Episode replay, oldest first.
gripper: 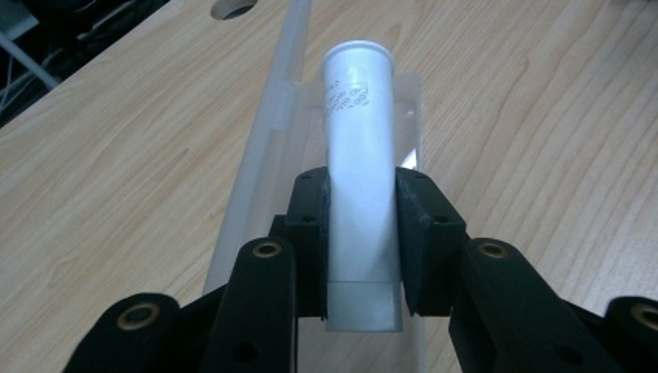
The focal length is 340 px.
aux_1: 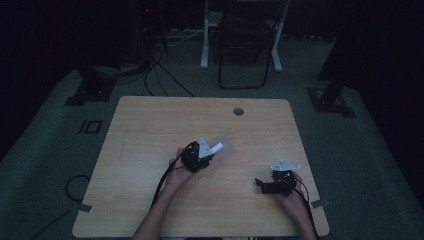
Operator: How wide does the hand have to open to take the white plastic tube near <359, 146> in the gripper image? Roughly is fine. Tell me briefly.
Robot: Just about 19 millimetres.
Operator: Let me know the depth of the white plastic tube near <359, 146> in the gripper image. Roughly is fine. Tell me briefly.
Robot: Maybe 101 millimetres.
